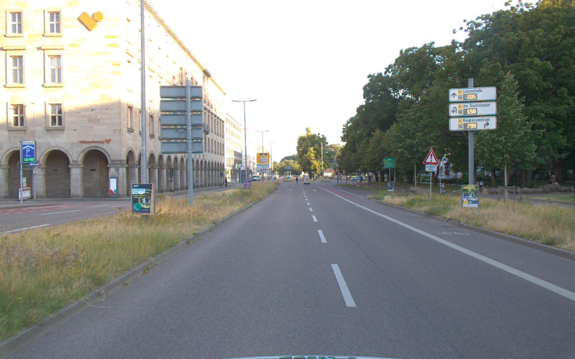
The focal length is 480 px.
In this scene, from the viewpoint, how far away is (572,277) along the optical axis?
795cm

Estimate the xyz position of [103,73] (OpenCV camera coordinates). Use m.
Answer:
(-17.67, -9.23, 45.31)

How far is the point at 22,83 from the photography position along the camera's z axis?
4820cm

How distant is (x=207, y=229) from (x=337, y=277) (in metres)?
6.63

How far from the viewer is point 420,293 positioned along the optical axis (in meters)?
6.74

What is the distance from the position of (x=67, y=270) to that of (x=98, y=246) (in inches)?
71.3

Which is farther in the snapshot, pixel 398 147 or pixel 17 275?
pixel 398 147

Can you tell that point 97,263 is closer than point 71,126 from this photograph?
Yes

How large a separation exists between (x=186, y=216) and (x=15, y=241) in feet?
27.7

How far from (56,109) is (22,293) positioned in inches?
1781

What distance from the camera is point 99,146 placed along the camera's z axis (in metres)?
45.3

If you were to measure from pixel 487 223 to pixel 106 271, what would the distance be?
1202 cm

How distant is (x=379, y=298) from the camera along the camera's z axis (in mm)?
6432

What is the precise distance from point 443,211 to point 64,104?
126 ft

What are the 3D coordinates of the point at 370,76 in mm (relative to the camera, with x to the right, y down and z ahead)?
(12769, -15482, 78324)

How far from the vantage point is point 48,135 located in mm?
45396

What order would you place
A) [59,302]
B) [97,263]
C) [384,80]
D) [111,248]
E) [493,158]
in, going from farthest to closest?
[384,80] → [493,158] → [111,248] → [97,263] → [59,302]

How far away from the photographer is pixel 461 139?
166 ft

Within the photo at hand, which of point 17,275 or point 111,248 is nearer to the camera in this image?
point 17,275

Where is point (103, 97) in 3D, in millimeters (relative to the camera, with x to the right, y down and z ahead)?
(-17655, -7050, 45317)

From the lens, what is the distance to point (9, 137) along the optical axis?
149 feet

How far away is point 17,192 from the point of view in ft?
160

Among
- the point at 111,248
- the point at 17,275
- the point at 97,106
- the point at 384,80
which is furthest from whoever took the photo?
the point at 384,80
